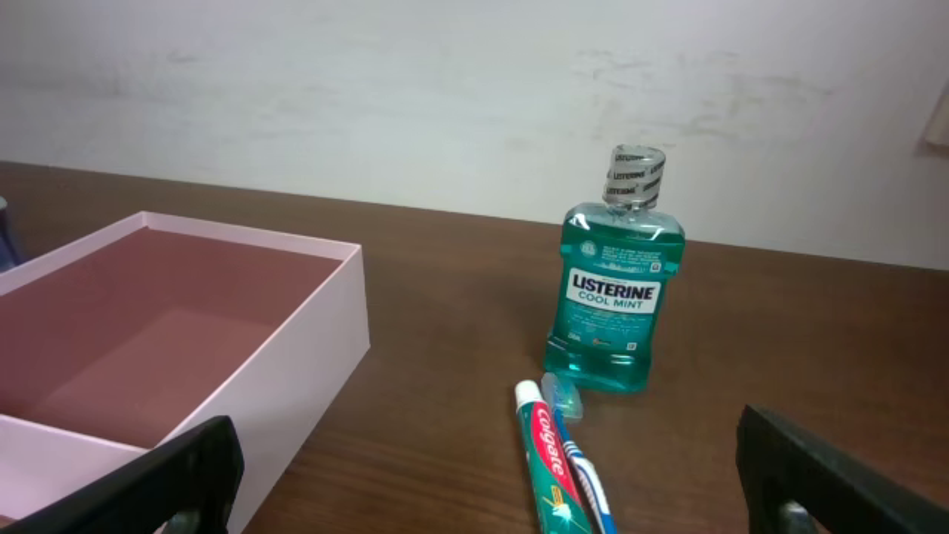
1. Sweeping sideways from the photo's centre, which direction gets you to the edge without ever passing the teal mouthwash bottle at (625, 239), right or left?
Left
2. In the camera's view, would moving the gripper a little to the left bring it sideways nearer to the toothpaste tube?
No
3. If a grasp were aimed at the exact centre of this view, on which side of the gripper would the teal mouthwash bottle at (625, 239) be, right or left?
Right
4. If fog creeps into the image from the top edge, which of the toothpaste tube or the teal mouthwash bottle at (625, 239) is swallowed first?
The teal mouthwash bottle
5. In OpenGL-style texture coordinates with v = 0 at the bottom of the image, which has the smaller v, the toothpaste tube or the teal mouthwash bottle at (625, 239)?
The toothpaste tube
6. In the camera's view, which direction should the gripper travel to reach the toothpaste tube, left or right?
Right
